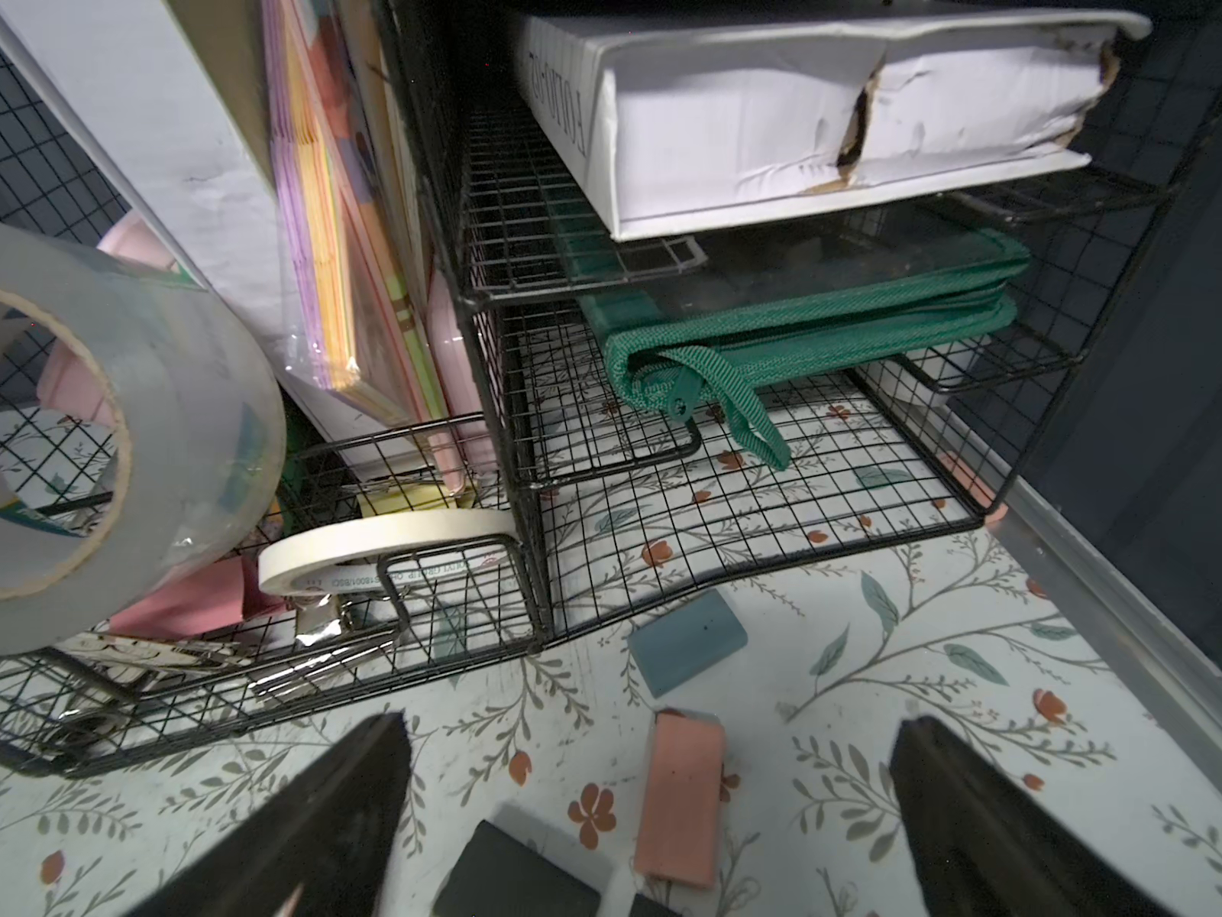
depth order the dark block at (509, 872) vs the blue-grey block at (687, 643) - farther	The blue-grey block
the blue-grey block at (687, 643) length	0.044 m
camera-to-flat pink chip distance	0.170 m
